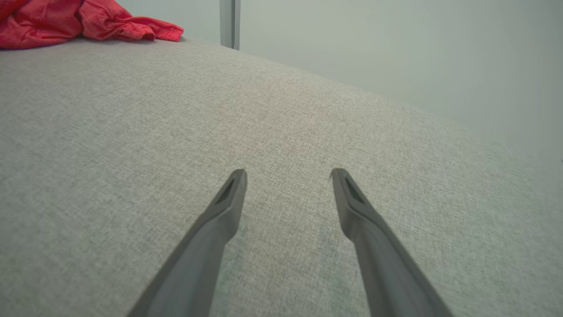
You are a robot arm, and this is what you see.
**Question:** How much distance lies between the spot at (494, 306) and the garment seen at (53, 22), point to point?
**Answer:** 17.4 in

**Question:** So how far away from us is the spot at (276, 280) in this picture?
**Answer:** 3.8 in

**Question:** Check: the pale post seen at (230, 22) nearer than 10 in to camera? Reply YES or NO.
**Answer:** NO

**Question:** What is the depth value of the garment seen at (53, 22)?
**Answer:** 8.8 in

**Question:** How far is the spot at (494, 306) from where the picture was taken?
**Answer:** 4.1 in

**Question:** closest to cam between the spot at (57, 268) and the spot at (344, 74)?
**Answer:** The spot at (57, 268)

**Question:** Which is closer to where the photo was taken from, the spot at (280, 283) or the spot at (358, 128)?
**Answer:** The spot at (280, 283)

